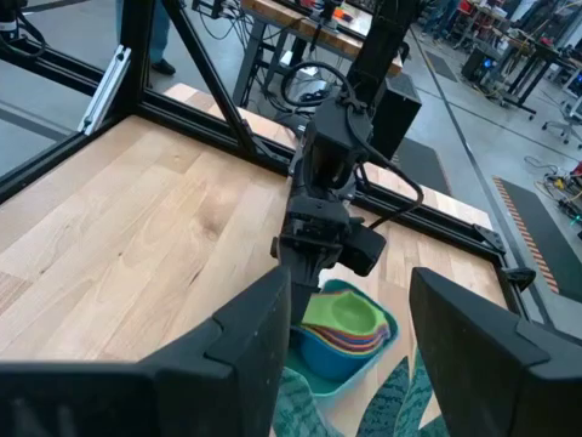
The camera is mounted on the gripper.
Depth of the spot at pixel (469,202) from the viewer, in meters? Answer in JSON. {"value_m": 2.83}
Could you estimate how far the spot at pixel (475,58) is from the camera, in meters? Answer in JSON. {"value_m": 5.38}
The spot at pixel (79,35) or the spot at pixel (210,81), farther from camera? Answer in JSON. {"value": "spot at pixel (79,35)"}
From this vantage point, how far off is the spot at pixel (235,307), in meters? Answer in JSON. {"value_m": 0.08}
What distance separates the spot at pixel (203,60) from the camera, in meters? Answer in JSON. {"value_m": 0.59}
